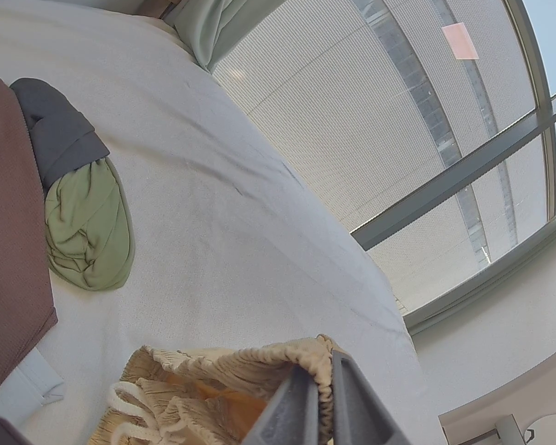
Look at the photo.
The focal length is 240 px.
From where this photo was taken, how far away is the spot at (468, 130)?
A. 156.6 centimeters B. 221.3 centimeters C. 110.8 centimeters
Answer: C
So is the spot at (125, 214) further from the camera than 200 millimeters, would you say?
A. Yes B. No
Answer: A
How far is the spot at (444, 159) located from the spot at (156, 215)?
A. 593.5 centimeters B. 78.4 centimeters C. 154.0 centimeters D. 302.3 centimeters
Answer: C
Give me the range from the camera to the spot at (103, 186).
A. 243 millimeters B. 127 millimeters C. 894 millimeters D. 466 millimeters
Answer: A
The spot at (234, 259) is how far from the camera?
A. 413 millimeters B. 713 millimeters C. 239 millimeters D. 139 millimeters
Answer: A
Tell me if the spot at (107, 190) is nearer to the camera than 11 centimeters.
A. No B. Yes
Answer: A
